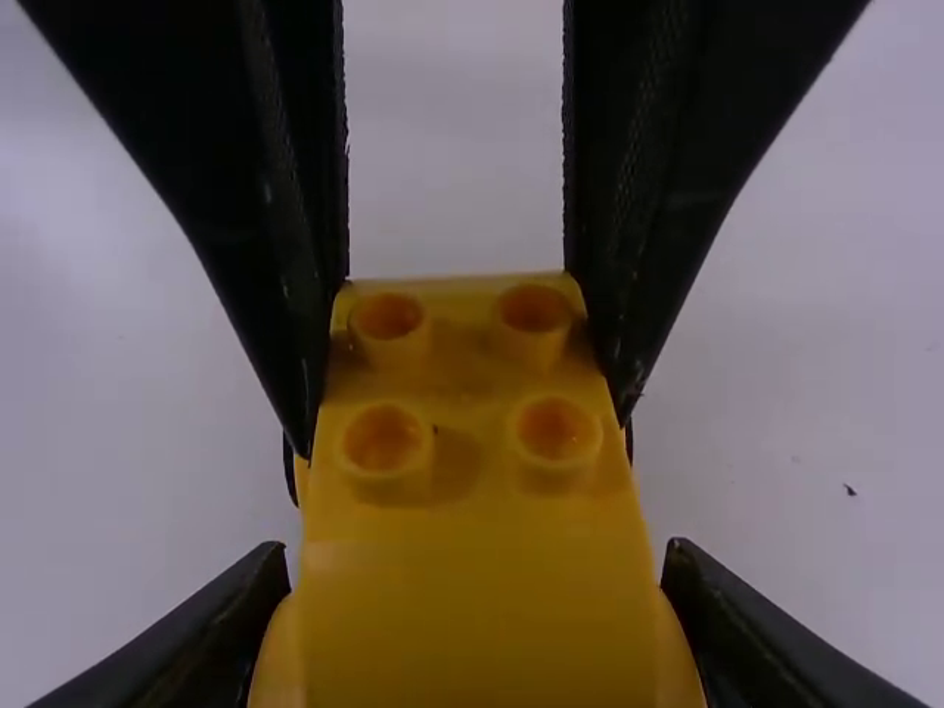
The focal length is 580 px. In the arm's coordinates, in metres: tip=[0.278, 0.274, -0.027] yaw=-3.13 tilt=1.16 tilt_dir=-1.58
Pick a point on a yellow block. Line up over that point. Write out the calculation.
Yellow block: at (465, 443)
Spot straight below the gripper: (478, 572)
Error right in the image ≈ -0.003 m
Error up in the image ≈ -0.002 m
Image right, in the arm's axes = (cos(yaw), sin(yaw)) = (cos(-3.13), sin(-3.13)) = (-1.000, -0.012)
Image up, in the arm's axes = (-sin(yaw), cos(yaw)) = (0.012, -1.000)
Move = error right × image right + error up × image up = -0.003 × (-1.000, -0.012) + (-0.002) × (0.012, -1.000) = (0.003, 0.002) m
Goal = tip + move = (0.278, 0.274) + (0.003, 0.002) = (0.281, 0.276) m
Distance to move = √(0.003² + 0.002²) = 0.004 m
Already lined up (within 0.02 m)? 0.004 < 0.02, so yes
